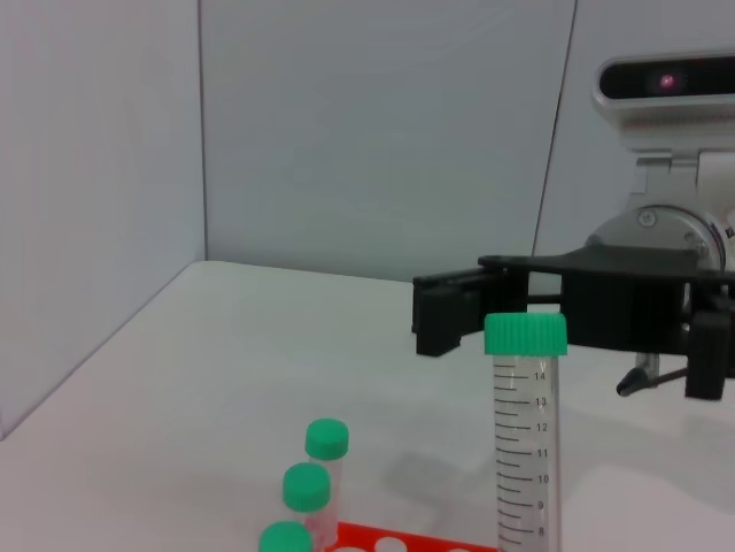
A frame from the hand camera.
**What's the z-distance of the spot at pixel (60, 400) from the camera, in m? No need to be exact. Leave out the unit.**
0.54

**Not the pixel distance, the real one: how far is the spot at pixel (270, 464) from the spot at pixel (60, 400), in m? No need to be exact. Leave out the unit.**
0.18

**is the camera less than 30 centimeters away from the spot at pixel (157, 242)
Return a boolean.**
false

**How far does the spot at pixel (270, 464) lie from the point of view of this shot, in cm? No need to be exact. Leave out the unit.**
49

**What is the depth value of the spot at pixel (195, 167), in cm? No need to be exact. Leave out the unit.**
77

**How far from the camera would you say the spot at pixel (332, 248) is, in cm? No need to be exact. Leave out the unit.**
81

